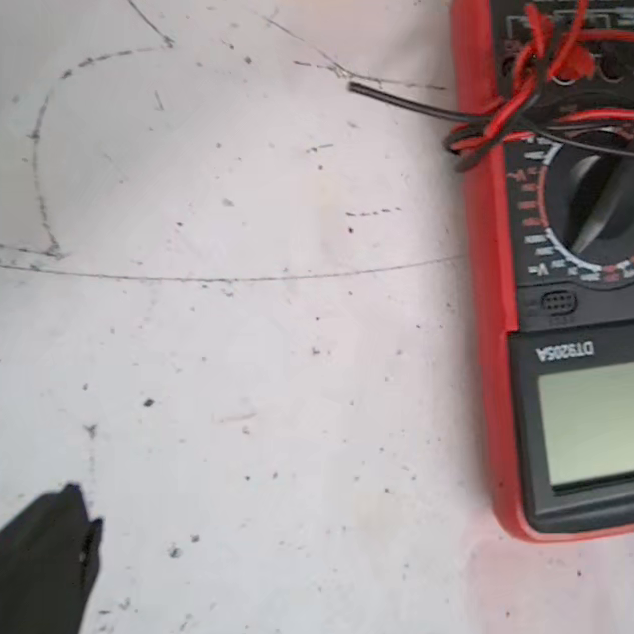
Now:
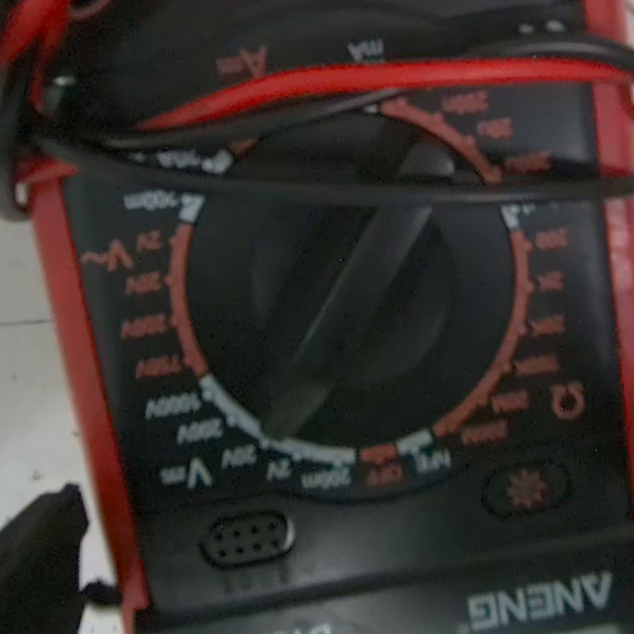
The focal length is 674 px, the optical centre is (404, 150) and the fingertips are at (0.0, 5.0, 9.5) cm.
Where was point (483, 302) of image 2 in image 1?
out of view
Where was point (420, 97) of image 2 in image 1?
[627, 127]
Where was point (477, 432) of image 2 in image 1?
out of view
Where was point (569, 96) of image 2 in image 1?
out of view
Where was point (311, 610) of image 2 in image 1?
[583, 335]
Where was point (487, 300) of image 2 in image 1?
out of view
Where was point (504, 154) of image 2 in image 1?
out of view
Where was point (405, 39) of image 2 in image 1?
[621, 105]
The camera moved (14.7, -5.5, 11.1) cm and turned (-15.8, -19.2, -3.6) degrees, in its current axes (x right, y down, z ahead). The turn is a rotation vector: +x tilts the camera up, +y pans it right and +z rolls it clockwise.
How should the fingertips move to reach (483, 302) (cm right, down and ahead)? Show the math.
Same point in image 1: out of view, so can't triangulate
Estimated depth ≈ 9.4 cm
Right of the camera = (x - centre x) * depth / focal length = (483 - 404) * 9.4 / 674 = 1.1 cm
Down from the camera = (y - centre y) * depth / focal length = (302 - 150) * 9.4 / 674 = 2.1 cm
Offset = (right, down, depth) - fingertips = (1.1, 2.1, 9.4) - (0.0, 5.0, 9.5) = (1.1, -2.9, -0.1) cm
Between the fingers? no
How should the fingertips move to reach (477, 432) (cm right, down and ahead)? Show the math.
Same point in image 1: out of view, so can't triangulate
Estimated depth ≈ 9.6 cm
Right of the camera ≈ 1.0 cm
Down from the camera ≈ 3.8 cm
Offset = (right, down, depth) - fingertips = (1.0, 3.8, 9.6) - (0.0, 5.0, 9.5) = (1.0, -1.2, 0.1) cm
Between the fingers? maybe
